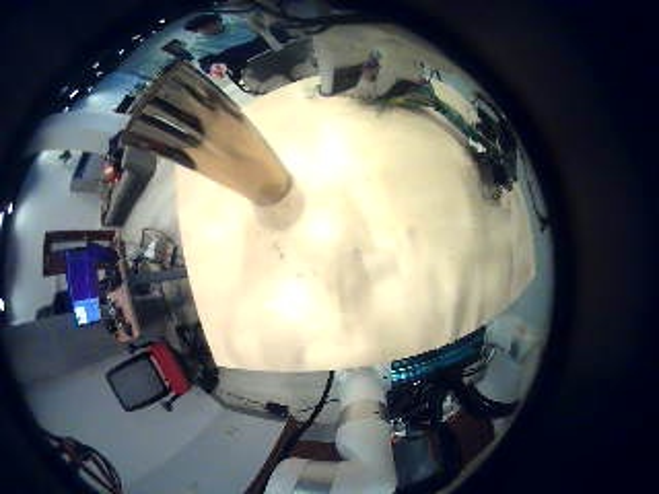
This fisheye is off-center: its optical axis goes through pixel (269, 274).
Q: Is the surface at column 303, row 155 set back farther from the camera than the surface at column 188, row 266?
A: no
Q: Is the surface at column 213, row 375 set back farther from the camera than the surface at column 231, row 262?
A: yes
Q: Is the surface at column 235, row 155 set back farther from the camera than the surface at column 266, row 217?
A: no
